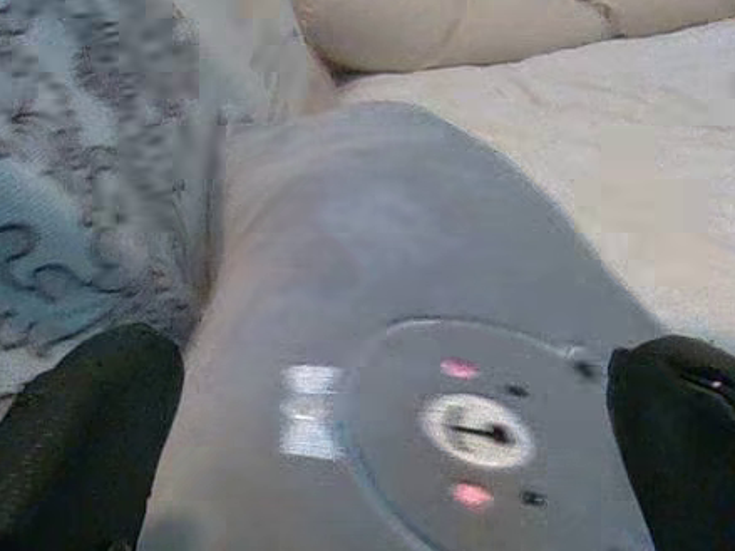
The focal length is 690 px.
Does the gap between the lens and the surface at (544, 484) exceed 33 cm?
Nope.
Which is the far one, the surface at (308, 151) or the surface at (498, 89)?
The surface at (498, 89).
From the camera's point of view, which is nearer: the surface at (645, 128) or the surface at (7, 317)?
The surface at (7, 317).
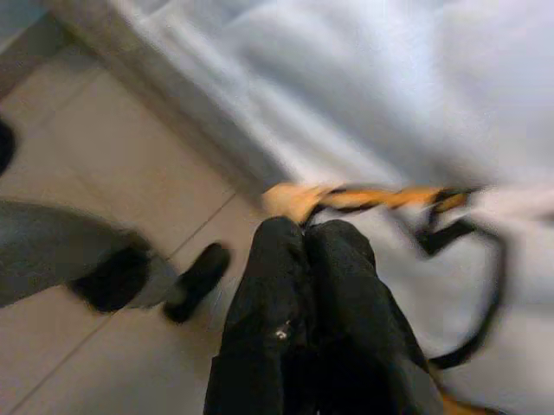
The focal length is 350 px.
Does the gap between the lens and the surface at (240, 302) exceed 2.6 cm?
Yep.
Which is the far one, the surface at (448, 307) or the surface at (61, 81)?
The surface at (61, 81).
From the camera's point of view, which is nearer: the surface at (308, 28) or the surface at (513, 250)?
The surface at (513, 250).
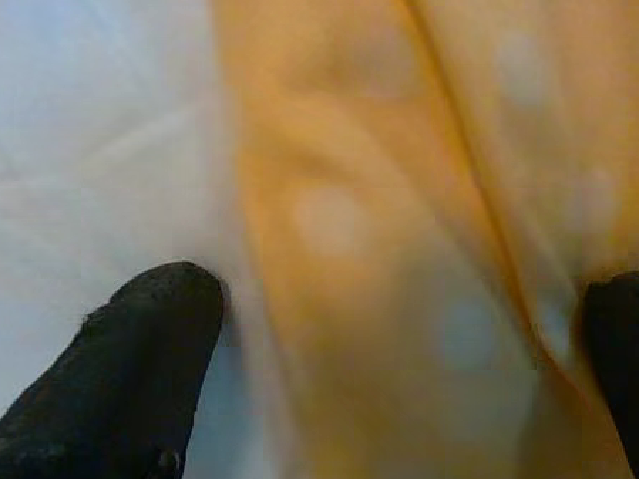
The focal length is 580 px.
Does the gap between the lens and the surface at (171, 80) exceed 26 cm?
Nope.
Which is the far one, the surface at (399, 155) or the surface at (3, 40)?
The surface at (3, 40).
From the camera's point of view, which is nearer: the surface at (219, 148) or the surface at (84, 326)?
The surface at (84, 326).
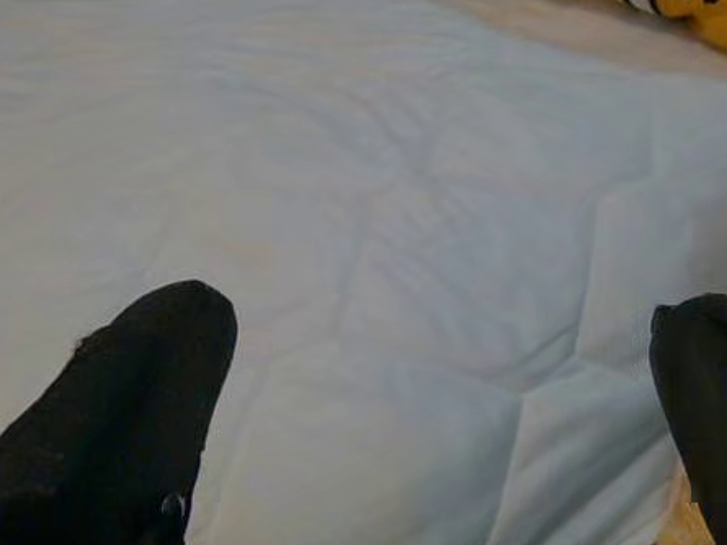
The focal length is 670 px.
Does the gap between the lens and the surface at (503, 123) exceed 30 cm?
Yep.
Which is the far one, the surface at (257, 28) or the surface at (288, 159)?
The surface at (257, 28).
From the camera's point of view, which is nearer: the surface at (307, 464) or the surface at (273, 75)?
The surface at (307, 464).
